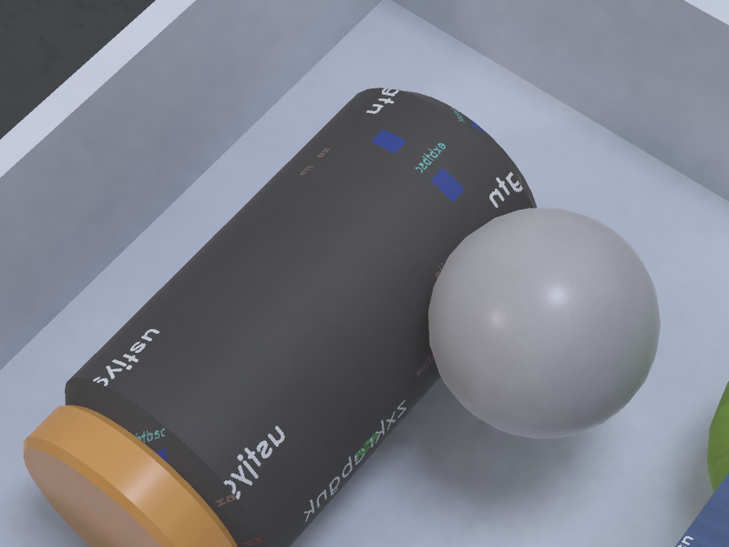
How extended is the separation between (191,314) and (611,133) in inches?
6.68

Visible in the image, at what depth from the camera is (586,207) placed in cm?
52.8

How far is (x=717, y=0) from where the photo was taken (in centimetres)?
47.6

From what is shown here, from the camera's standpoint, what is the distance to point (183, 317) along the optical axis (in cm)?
43.3

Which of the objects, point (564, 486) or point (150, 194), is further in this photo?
point (150, 194)

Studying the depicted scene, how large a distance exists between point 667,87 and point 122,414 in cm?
19.0

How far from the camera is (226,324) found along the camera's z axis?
1.408ft

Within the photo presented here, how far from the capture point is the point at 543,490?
18.87 inches

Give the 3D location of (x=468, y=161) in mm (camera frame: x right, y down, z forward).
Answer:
(27, -29, 456)

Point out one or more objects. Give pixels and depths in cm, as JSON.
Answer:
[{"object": "ball", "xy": [544, 323], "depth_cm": 40.7}]

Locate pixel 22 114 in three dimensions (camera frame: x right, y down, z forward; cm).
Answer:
(-10.8, -5.0, 55.7)

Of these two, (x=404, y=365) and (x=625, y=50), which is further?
(x=625, y=50)

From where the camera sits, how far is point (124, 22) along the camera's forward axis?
57.6 cm

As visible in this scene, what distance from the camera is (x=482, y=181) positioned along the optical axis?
45.7 cm

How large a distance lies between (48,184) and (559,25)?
0.519 feet

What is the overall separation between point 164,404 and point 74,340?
0.10 m

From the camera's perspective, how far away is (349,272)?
438 mm

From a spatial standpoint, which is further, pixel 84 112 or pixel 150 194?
pixel 150 194
